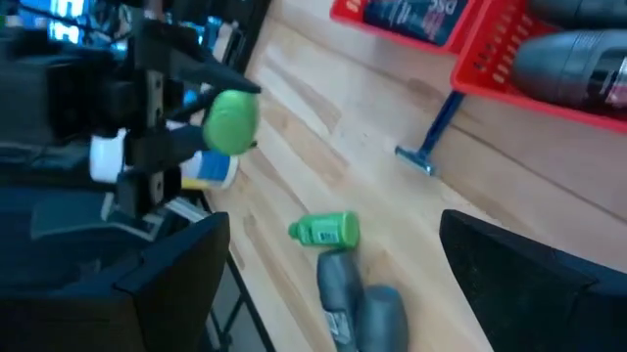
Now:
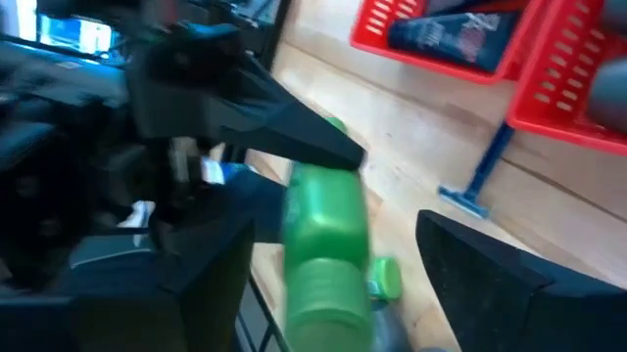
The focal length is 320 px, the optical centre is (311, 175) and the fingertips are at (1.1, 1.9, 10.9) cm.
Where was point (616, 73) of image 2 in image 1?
[532, 48]
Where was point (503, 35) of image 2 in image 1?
[456, 17]
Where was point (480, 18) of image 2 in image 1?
[442, 3]
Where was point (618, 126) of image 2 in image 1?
[531, 91]
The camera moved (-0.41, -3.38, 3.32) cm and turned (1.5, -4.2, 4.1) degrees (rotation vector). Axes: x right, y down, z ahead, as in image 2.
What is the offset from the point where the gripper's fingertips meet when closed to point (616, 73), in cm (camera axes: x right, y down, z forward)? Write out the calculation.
Same point in image 1: (532, 48)
Lens distortion: small
Corrected for the turn = (532, 48) rotated by (-1.5, 4.2, -4.1) degrees = (556, 34)
Parallax in x = 556 − 616 = -60 px
Pixels from centre = 556 − 311 = 245 px
Depth = (focal length × move right − pixels from centre × move ahead) ÷ parallax = (320 × (-0.41) − 245 × 3.32) ÷ (-60) = (-131.2 − 813.4) ÷ (-60) = -944.6 ÷ (-60) = 15.7 cm
Right of the camera ≈ 15.2 cm
Down from the camera ≈ -5.0 cm
From the fingertips = (right, down, depth) − fingertips = (15.2, -5.0, 15.7) − (1.1, 1.9, 10.9) = (14.1, -6.9, 4.8) cm
Would closing now pinch that exact spot? no
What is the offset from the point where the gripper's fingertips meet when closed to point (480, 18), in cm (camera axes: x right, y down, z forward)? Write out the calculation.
Same point in image 1: (442, 3)
Lens distortion: small
Corrected for the turn = (442, 3) rotated by (-1.5, 4.2, -4.1) degrees = (455, -1)
Parallax in x = 455 − 480 = -25 px
Pixels from centre = 455 − 311 = 144 px
Depth = (focal length × move right − pixels from centre × move ahead) ÷ parallax = (320 × (-0.41) − 144 × 3.32) ÷ (-25) = (-131.2 − 478.08) ÷ (-25) = -609.28 ÷ (-25) = 24.4 cm
Right of the camera ≈ 13.0 cm
Down from the camera ≈ -12.2 cm
From the fingertips = (right, down, depth) − fingertips = (13.0, -12.2, 24.4) − (1.1, 1.9, 10.9) = (11.9, -14.1, 13.5) cm
Would closing now pinch that exact spot? no
